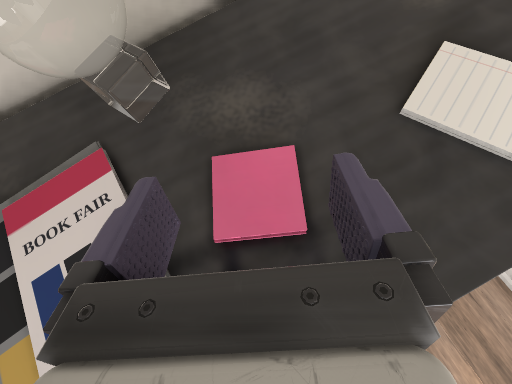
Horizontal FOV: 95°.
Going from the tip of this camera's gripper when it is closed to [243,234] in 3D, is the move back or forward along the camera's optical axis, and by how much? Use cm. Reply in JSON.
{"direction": "forward", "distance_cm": 5.8}

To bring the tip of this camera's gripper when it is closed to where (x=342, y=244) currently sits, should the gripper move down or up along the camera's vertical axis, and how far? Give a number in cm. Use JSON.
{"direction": "down", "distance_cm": 2.6}

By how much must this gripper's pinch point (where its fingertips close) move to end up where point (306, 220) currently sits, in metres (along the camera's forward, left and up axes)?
(0.068, -0.048, -0.024)

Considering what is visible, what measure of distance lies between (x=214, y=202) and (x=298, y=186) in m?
0.073

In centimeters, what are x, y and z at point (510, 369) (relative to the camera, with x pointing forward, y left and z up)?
(71.2, -77.5, -54.0)

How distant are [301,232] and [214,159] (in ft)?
0.332

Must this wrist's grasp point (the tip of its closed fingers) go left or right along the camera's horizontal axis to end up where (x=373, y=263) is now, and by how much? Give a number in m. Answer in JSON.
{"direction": "right", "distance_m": 0.036}

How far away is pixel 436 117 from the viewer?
20.5 cm

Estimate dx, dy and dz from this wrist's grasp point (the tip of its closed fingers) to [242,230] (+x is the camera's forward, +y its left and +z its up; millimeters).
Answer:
(59, 6, -31)

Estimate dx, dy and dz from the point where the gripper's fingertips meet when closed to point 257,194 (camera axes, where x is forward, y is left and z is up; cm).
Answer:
(6.7, -0.6, -0.2)

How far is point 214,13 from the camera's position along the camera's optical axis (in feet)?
0.982

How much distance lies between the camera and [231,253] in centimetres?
19.9

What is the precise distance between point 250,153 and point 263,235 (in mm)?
74

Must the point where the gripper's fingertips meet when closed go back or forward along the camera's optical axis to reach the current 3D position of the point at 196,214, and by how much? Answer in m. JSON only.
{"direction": "forward", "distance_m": 0.084}

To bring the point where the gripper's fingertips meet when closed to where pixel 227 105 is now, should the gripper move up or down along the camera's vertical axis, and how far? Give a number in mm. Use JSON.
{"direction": "up", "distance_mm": 93}

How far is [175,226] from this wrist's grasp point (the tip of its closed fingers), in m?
0.048

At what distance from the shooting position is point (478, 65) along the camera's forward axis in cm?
21.6

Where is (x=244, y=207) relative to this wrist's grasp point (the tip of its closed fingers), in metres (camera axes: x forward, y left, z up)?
(0.065, 0.005, -0.013)

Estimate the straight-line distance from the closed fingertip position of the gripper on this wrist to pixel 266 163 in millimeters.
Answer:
81

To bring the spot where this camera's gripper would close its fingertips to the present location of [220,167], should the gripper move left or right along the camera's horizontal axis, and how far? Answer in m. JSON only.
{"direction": "left", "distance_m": 0.027}
